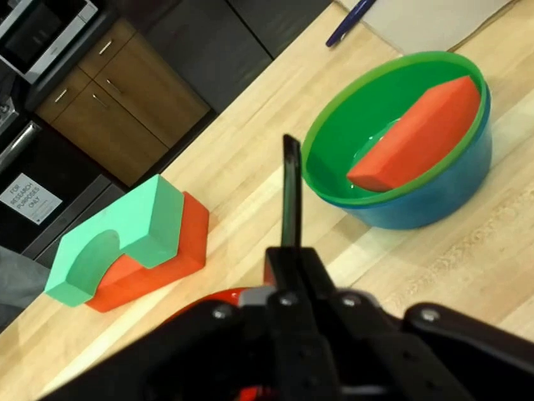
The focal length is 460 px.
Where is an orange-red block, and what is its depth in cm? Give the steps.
Pixel: (418, 136)
Edges: (372, 190), (474, 84)
Size in pixels = sqrt((474 - 372)^2 + (190 - 84)^2) = 147 px
Real size ≈ 8.2 cm
Distance = focal length * real size / size in pixels = 460 * 8.2 / 147 = 25.7 cm
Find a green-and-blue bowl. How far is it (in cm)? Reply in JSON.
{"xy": [413, 209], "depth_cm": 28.0}
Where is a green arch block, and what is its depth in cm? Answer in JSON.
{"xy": [122, 234], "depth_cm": 41.7}
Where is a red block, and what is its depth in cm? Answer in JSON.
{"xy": [190, 240], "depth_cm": 43.3}
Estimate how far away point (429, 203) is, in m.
0.276
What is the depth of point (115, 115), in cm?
260.2
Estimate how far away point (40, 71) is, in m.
2.477
